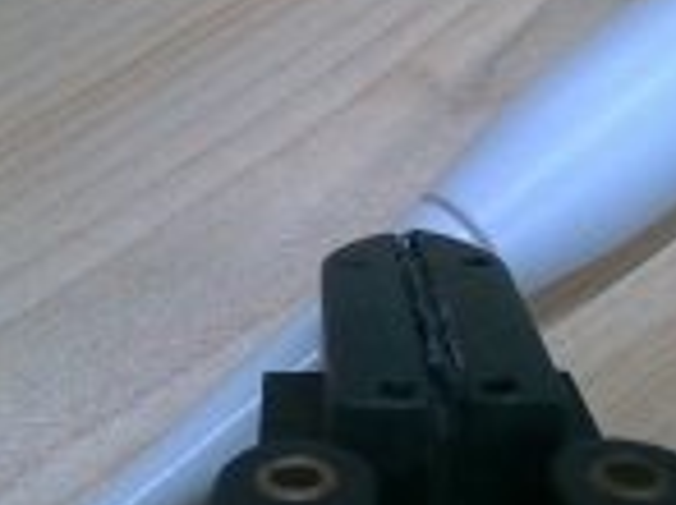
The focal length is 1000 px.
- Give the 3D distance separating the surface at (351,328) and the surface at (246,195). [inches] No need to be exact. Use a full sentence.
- Measured in 3D, the distance from the surface at (351,328) to the surface at (246,195) is 2 inches.
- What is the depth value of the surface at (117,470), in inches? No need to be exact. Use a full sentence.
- The range from the camera to the surface at (117,470) is 5 inches.
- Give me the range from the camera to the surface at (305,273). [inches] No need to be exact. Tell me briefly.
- The scene depth at the surface at (305,273) is 5 inches.
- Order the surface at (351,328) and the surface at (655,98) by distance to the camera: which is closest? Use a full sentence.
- The nearer to the camera, of the surface at (351,328) and the surface at (655,98), is the surface at (351,328).
